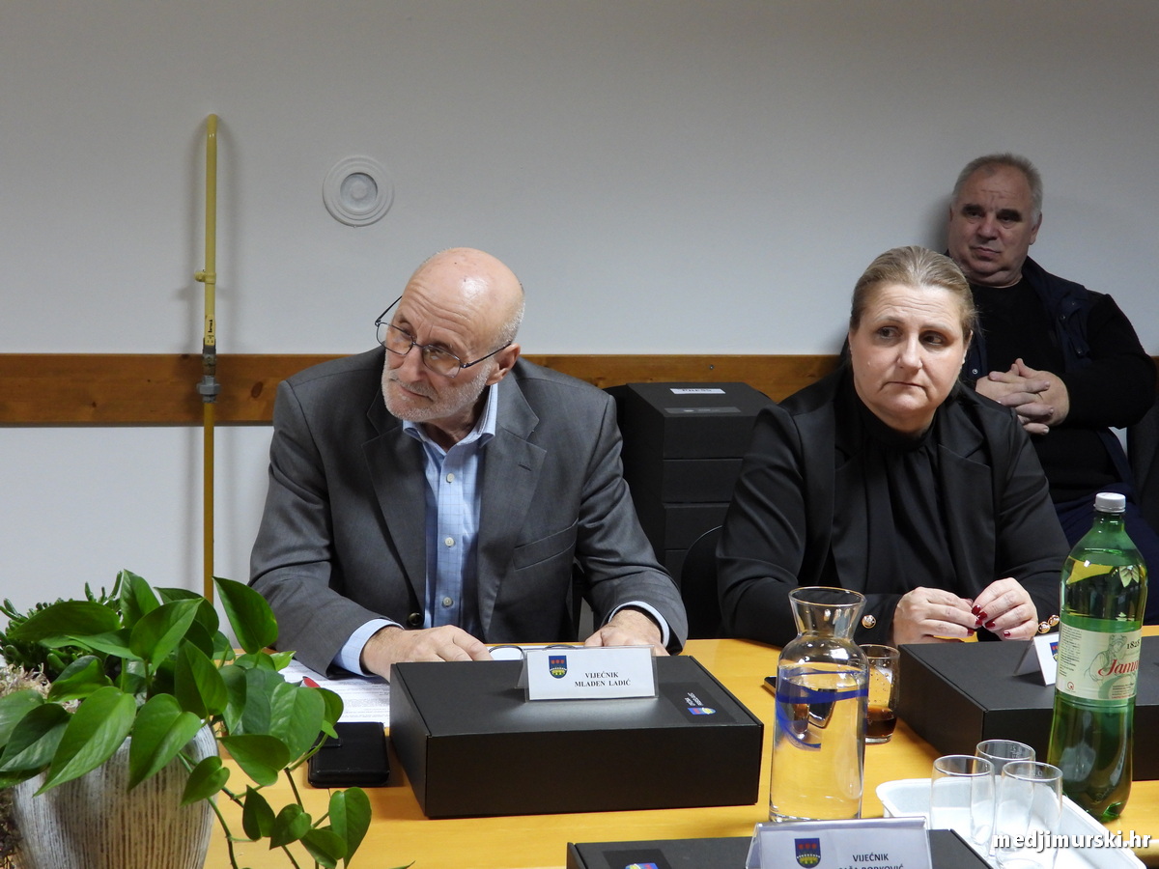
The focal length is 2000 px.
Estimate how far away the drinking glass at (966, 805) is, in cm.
186.6
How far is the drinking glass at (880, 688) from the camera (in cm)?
225.6
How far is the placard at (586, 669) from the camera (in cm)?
211.0
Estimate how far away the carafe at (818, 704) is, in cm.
200.5
